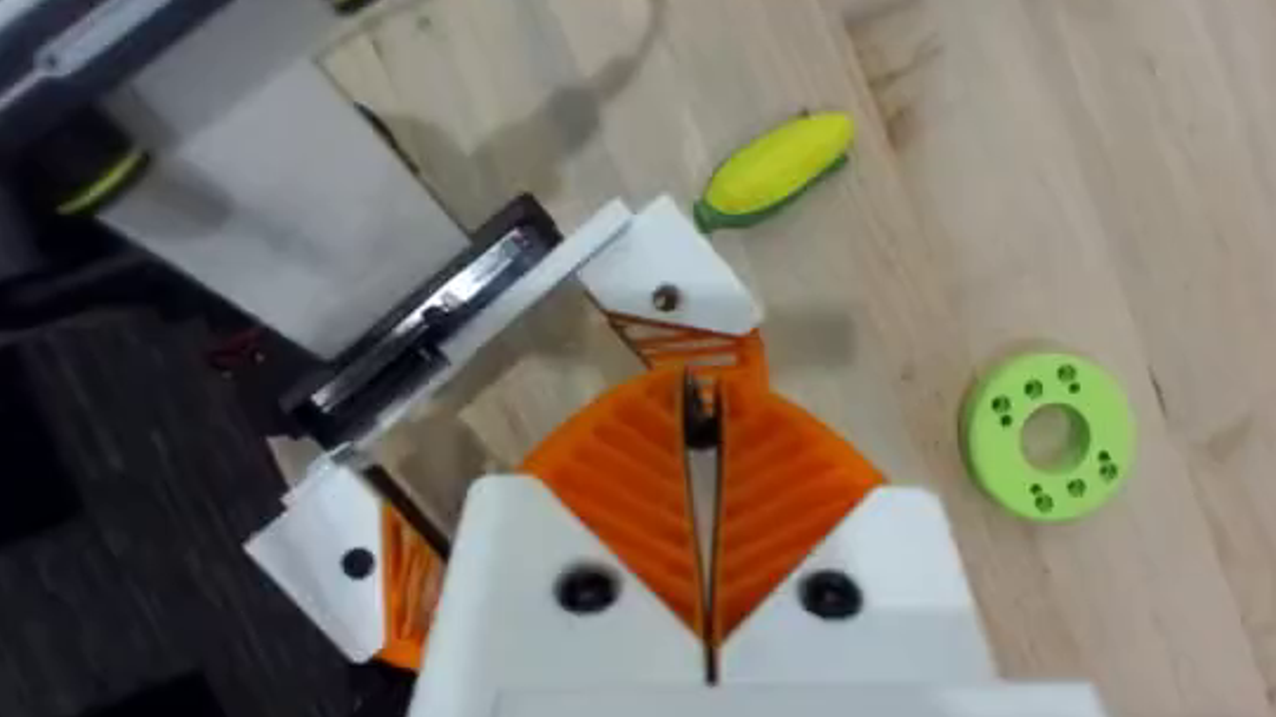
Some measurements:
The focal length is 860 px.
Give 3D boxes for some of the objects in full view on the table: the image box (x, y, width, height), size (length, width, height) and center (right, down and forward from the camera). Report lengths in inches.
- green ring: [960, 354, 174, 170], [3.5, 3.4, 0.8], [8.4, 1.6, 17.6] in

